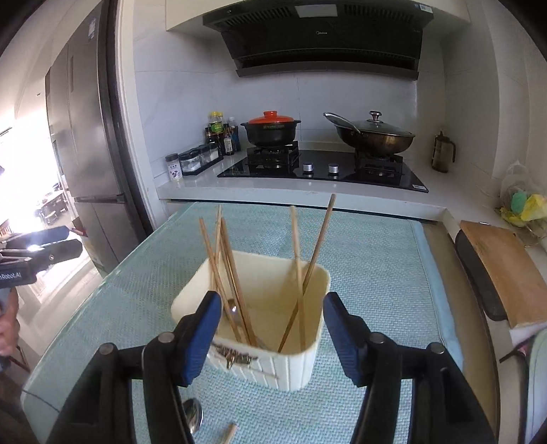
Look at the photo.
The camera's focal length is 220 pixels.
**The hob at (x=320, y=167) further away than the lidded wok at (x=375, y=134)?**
yes

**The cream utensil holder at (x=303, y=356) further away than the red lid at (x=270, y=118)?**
no

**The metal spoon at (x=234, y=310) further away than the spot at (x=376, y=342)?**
yes

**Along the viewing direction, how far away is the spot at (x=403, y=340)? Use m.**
~0.257 meters

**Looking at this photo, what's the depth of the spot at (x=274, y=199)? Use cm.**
~65.6 centimeters

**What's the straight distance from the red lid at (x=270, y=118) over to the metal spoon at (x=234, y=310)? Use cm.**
~75.5 centimeters

